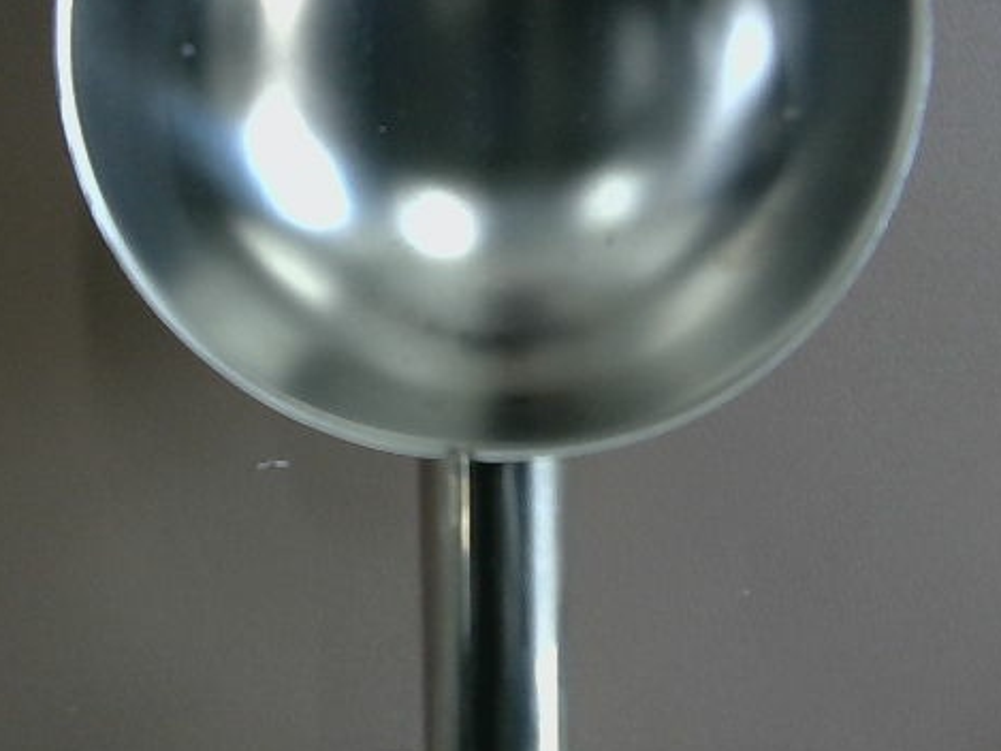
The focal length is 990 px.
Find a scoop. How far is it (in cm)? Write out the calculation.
Location: (494, 94)
Edge pixels: (135, 283), (848, 283)
Size in pixels = 848 − 135 = 713 px
Real size ≈ 9.4 cm
Distance from the camera = focal length × real size / size in pixels = 990 × 9.4 / 713 = 13.1 cm
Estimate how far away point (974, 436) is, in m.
0.19
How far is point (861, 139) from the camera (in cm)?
13.5
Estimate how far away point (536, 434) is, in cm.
11.5
